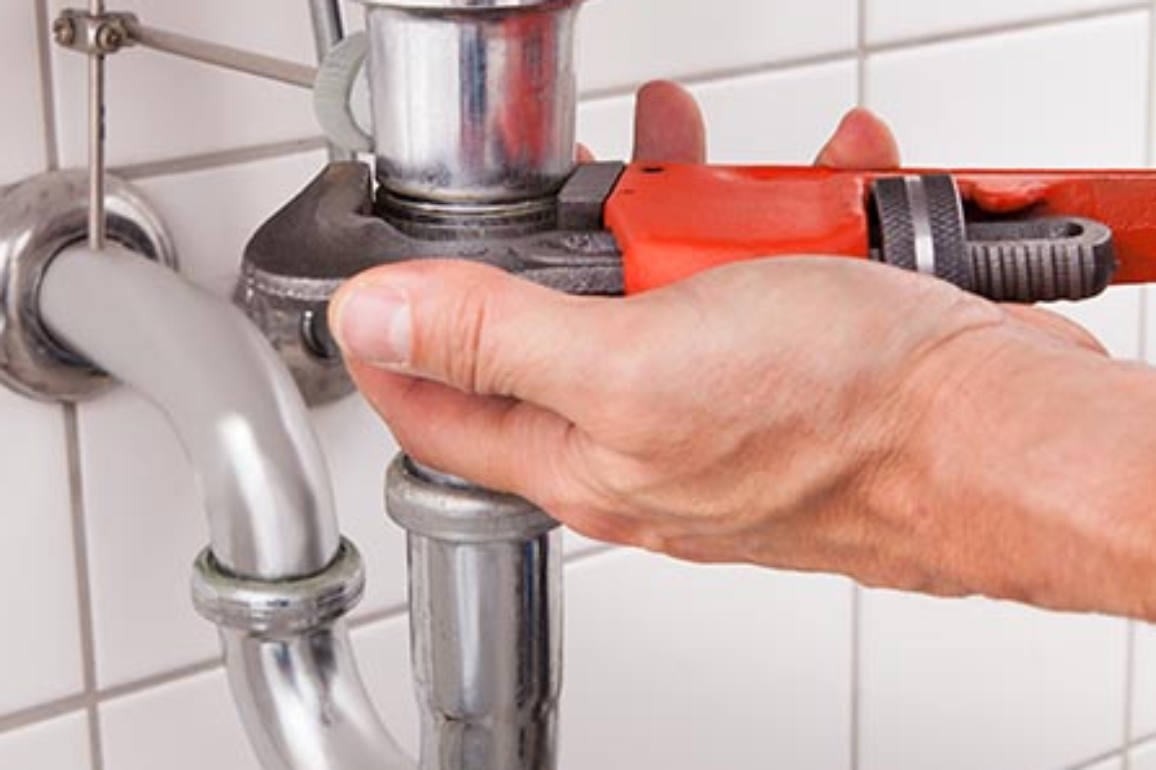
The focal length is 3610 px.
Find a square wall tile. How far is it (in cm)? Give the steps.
Position in the image: (161, 475)
Endpoints: (167, 667), (265, 159)
Apparent size = √((265 - 167)² + (667 - 159)²) = 517 px
True size ≈ 14.4 cm
Depth = focal length · true size / apparent size = 3610 · 14.4 / 517 = 100.5 cm
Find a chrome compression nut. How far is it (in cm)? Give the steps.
Position in the image: (460, 509)
Endpoints: (387, 491), (555, 530)
Apparent size = √((555 - 387)² + (530 - 491)²) = 172 px
True size ≈ 4.1 cm
Depth = focal length · true size / apparent size = 3610 · 4.1 / 172 = 86.1 cm
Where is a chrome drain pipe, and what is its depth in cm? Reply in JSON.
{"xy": [299, 553], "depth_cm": 89.2}
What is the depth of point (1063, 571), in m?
0.778
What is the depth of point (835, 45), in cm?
112.5
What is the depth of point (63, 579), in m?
0.994
